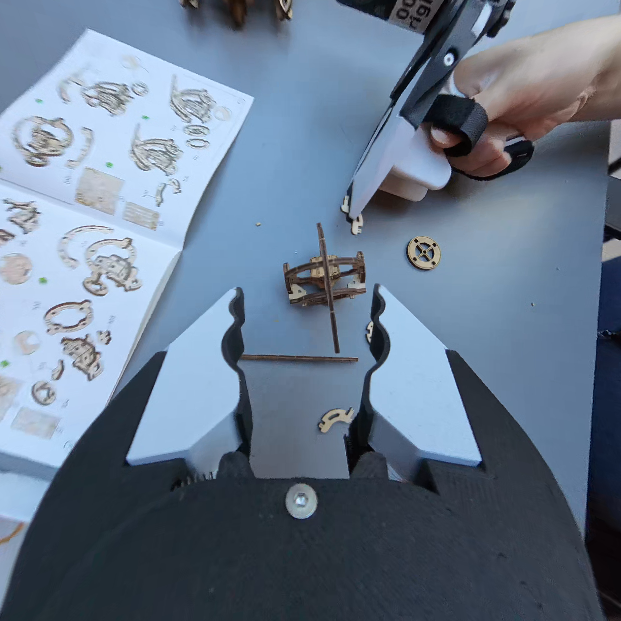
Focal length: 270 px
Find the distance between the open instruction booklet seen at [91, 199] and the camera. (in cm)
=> 19.0 centimetres or so.
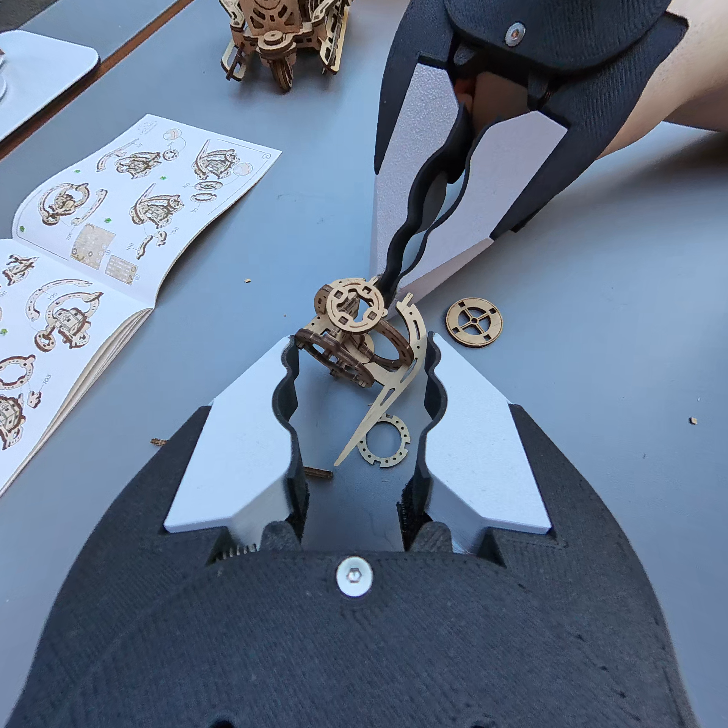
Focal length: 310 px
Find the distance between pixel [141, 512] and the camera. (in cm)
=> 6.4 centimetres or so.
